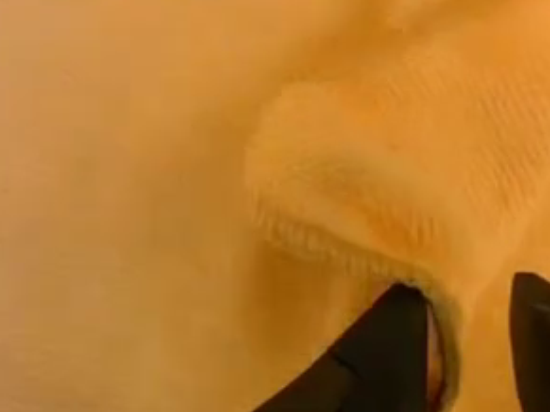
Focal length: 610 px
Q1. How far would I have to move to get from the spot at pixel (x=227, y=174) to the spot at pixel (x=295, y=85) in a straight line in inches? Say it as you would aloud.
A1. One inch.

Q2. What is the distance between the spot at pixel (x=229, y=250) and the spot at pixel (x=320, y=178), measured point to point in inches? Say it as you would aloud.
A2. One inch.

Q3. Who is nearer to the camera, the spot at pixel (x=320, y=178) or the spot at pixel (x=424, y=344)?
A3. The spot at pixel (x=424, y=344).

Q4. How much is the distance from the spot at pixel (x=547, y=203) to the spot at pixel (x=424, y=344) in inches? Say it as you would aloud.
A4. Three inches.

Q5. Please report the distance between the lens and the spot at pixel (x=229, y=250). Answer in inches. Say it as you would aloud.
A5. Five inches.

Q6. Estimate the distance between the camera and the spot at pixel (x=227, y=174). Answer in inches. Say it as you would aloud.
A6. Five inches.

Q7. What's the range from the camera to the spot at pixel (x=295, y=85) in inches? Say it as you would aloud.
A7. Five inches.

